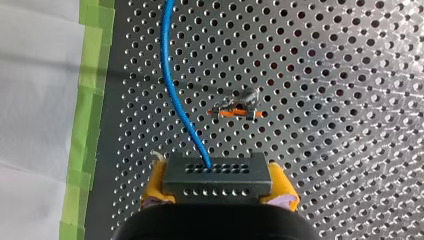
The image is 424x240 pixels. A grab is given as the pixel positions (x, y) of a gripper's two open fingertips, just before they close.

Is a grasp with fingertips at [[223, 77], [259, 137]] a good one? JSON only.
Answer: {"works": true}

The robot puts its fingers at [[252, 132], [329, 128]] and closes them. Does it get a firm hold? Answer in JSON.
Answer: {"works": false, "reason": "slips"}

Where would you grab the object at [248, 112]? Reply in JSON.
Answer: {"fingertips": [[237, 127], [241, 89]]}

